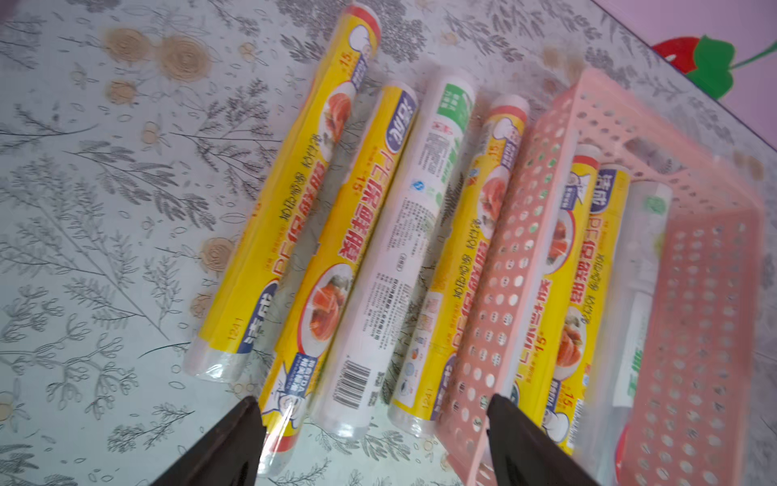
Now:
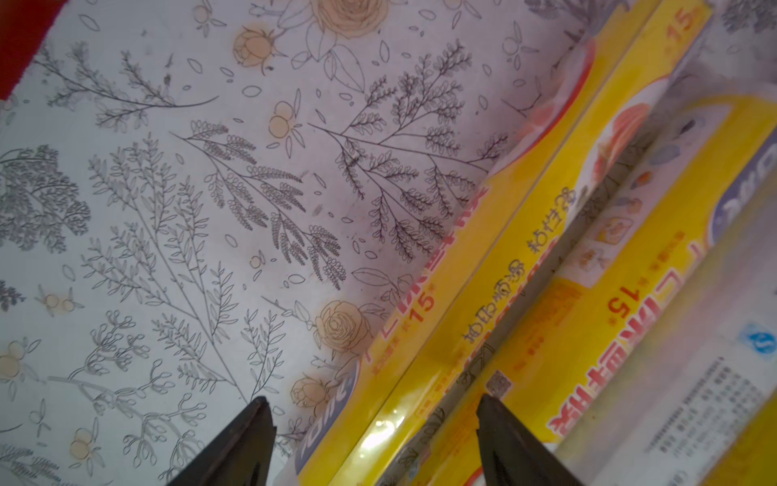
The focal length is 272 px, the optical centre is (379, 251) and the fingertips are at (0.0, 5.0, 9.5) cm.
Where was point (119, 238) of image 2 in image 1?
[25, 230]
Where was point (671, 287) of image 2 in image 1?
[379, 172]
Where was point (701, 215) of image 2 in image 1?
[381, 137]
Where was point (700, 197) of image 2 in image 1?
[379, 129]
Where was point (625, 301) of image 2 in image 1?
[359, 183]
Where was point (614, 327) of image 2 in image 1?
[358, 196]
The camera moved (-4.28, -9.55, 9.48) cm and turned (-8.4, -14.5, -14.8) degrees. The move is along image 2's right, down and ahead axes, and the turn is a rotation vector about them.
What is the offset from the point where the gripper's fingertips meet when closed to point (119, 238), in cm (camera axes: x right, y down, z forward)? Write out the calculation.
Same point in image 1: (25, 230)
Lens distortion: small
Without the rotation = (25, 230) rotated by (8.4, 14.5, 14.8) degrees = (174, 134)
Disparity in y = 134 - 238 = -104 px
Pixels from centre = 134 - 251 = -117 px
Depth = (focal length × move down - pixels from centre × move ahead) / disparity = (272 × (-9.55) - (-117) × 9.48) / (-104) = (-2597.6 - (-1109.16)) / (-104) = -1488.44 / (-104) = 14.3 cm
Right of the camera = (x - centre x) × depth / focal length = (119 - 379) × 14.3 / 272 = -13.7 cm
Down from the camera = (y - centre y) × depth / focal length = (238 - 251) × 14.3 / 272 = -0.7 cm
Offset = (right, down, depth) - fingertips = (-13.7, -0.7, 14.3) - (0.0, 5.0, 9.5) = (-13.7, -5.7, 4.8) cm
Between the fingers? no
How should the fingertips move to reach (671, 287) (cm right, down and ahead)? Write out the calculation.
Same point in image 1: (379, 172)
Lens distortion: small
Without the rotation = (379, 172) rotated by (8.4, 14.5, 14.8) degrees = (479, 134)
Disparity in x = 479 - 671 = -192 px
Pixels from centre = 479 - 379 = 100 px
Depth = (focal length × move right - pixels from centre × move ahead) / disparity = (272 × (-4.28) - 100 × 9.48) / (-192) = (-1164.16 - 948) / (-192) = -2112.16 / (-192) = 11.0 cm
Right of the camera = (x - centre x) × depth / focal length = (671 - 379) × 11.0 / 272 = 11.8 cm
Down from the camera = (y - centre y) × depth / focal length = (287 - 251) × 11.0 / 272 = 1.5 cm
Offset = (right, down, depth) - fingertips = (11.8, 1.5, 11.0) - (0.0, 5.0, 9.5) = (11.8, -3.5, 1.5) cm
Between the fingers? no
